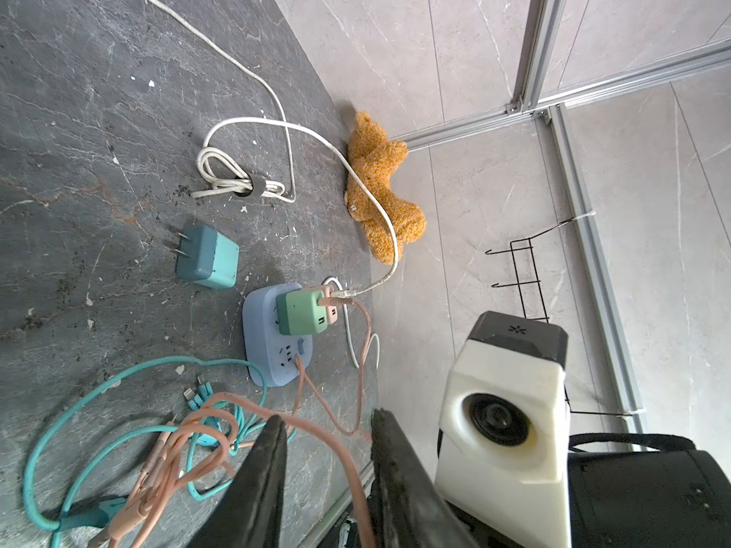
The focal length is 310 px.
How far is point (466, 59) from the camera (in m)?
0.629
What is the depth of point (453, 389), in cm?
9.9
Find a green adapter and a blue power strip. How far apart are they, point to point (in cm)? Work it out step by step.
Green adapter: at (302, 316), depth ≈ 30.9 cm
Blue power strip: at (272, 349), depth ≈ 30.8 cm
Gap across the image ≈ 4.3 cm
Depth gap = 30.9 - 30.8 = 0.1 cm
Total distance = sqrt(gap across the image^2 + depth gap^2) = sqrt(4.3^2 + 0.1^2) = 4.3 cm
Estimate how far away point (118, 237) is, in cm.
21.1
